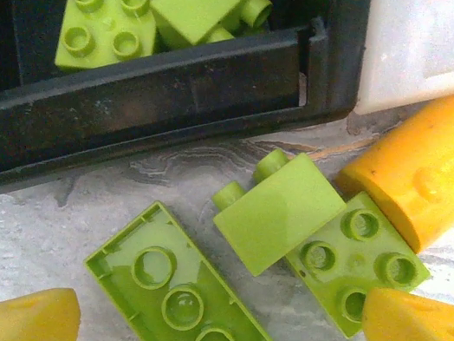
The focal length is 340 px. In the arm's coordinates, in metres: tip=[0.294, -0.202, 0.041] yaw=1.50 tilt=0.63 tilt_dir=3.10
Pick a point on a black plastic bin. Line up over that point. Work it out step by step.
Black plastic bin: pixel (152, 102)
Spot straight below the gripper: (221, 299)
Gap right in the image ≈ -0.018 m
Gap up in the image ≈ 0.054 m
Image right, in the arm's axes = (cos(yaw), sin(yaw)) = (cos(1.50), sin(1.50)) = (0.071, 0.997)
Image up, in the arm's axes = (-sin(yaw), cos(yaw)) = (-0.997, 0.071)
Move = gap right × image right + gap up × image up = -0.018 × (0.071, 0.997) + 0.054 × (-0.997, 0.071) = (-0.055, -0.014) m
New position = tip + move = (0.294, -0.202) + (-0.055, -0.014) = (0.239, -0.216) m
Length of the move = √((-0.055)² + (-0.014)²) = 0.057 m
Lined up before the move (within 0.02 m)? 0.057 ≥ 0.02, so no
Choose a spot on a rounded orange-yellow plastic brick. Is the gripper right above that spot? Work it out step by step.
Rounded orange-yellow plastic brick: pixel (429, 180)
Spot straight below the gripper: (221, 299)
Gap right in the image ≈ 0.057 m
Gap up in the image ≈ 0.034 m
Image right, in the arm's axes = (cos(yaw), sin(yaw)) = (cos(1.50), sin(1.50)) = (0.071, 0.997)
Image up, in the arm's axes = (-sin(yaw), cos(yaw)) = (-0.997, 0.071)
Move = gap right × image right + gap up × image up = 0.057 × (0.071, 0.997) + 0.034 × (-0.997, 0.071) = (-0.030, 0.059) m
New position = tip + move = (0.294, -0.202) + (-0.030, 0.059) = (0.264, -0.143) m
Length of the move = √((-0.030)² + 0.059²) = 0.066 m
Lined up (within 0.02 m)? 0.066 ≥ 0.02, so no
